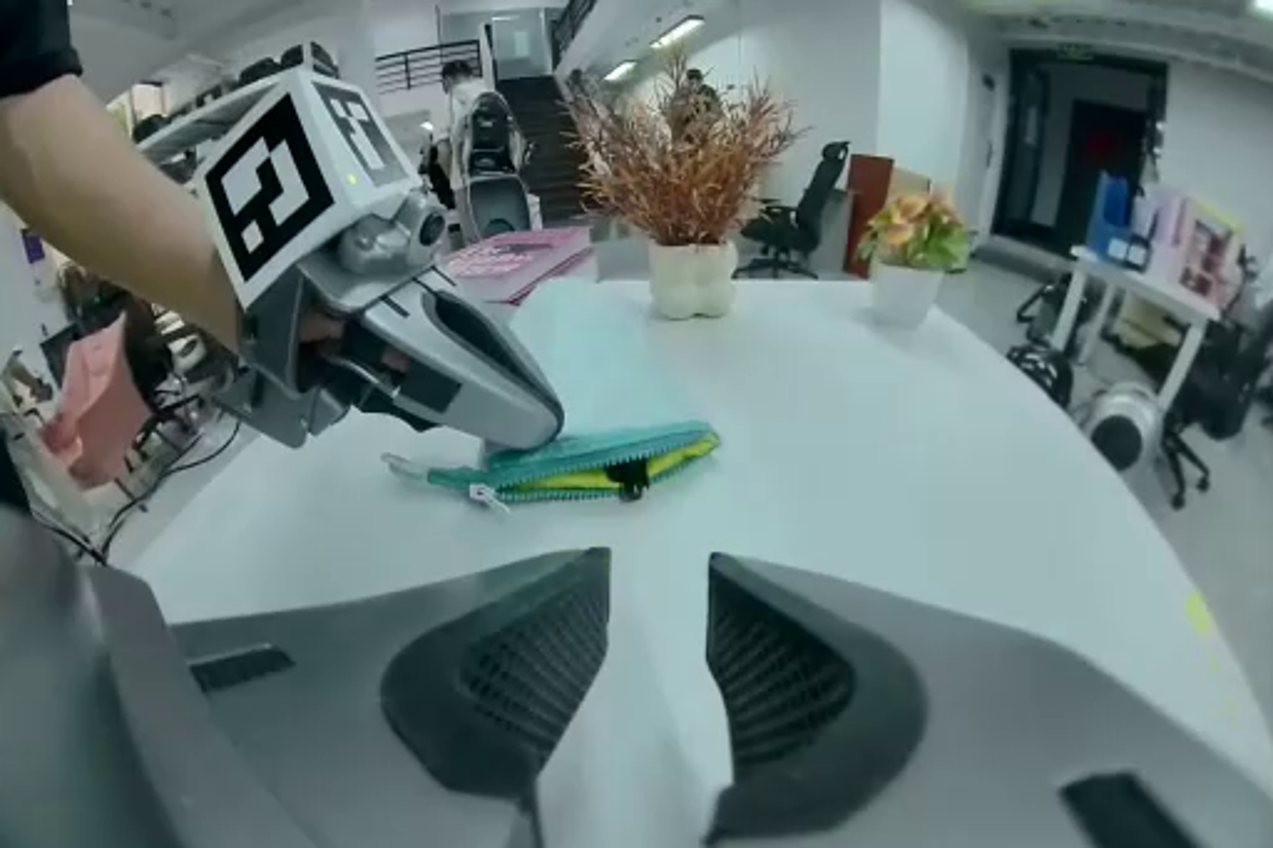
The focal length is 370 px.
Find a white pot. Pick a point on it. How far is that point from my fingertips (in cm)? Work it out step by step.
Where the fingertips would meet: pixel (630, 554), depth ≈ 10.7 cm
White pot: pixel (689, 279), depth ≈ 38.1 cm
Ahead = object depth − fingertip depth = 38.1 − 10.7 = 27.4 cm
Right of the fingertips ≈ 4.4 cm
Down from the fingertips ≈ -15.5 cm
Total distance = √(ahead² + right² + down²) = √(27.4² + 4.4² + (-15.5)²) = 31.8 cm
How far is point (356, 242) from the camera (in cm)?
12.4
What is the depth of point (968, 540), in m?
0.155
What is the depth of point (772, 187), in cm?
356.6
